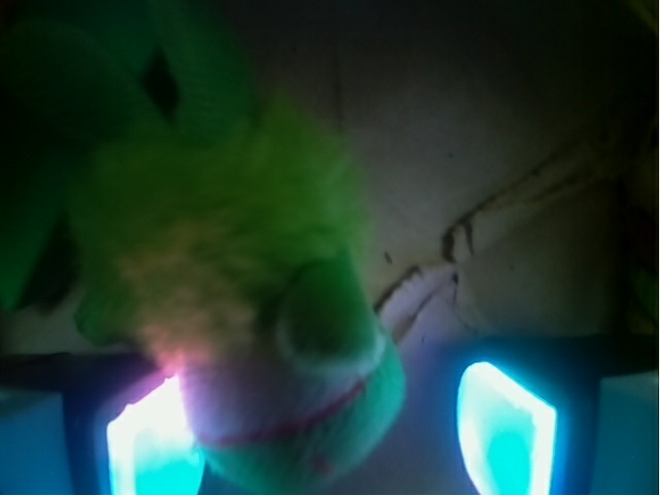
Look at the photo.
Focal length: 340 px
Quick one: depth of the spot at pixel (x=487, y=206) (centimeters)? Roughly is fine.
7 cm

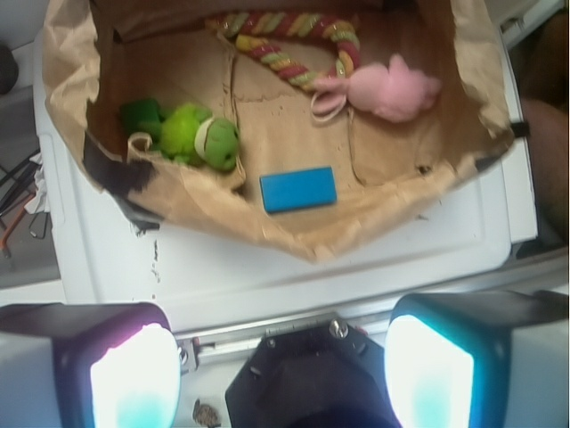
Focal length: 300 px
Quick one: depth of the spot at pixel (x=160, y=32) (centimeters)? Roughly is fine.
25 cm

